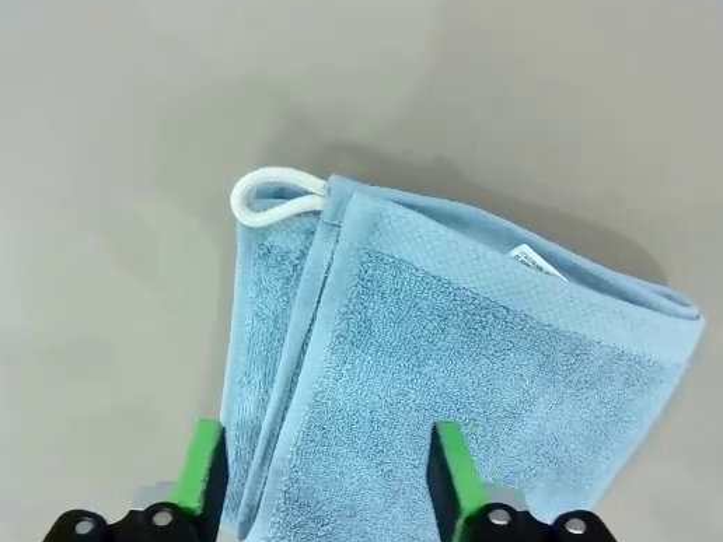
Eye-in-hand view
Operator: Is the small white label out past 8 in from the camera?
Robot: no
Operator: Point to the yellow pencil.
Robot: I'd need a view that shows the yellow pencil, and this one doesn't.
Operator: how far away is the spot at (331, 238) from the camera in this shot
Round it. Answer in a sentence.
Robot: Seen from the camera, the spot at (331, 238) lies at a depth of 7 in.
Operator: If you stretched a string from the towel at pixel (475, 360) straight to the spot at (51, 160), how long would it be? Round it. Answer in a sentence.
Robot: The spot at (51, 160) lies at a distance from the towel at pixel (475, 360) of about 7 in.
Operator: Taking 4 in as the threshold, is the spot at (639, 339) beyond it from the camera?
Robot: yes
